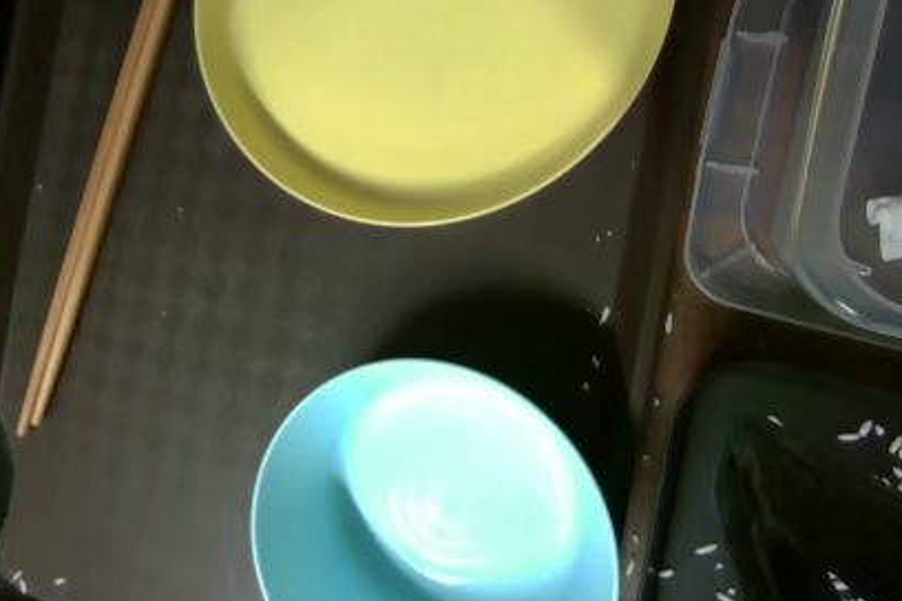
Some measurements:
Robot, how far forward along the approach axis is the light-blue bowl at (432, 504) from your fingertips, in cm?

13 cm from the fingertips.

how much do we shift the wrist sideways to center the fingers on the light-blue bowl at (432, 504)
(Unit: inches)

Roughly 1 in to the right.

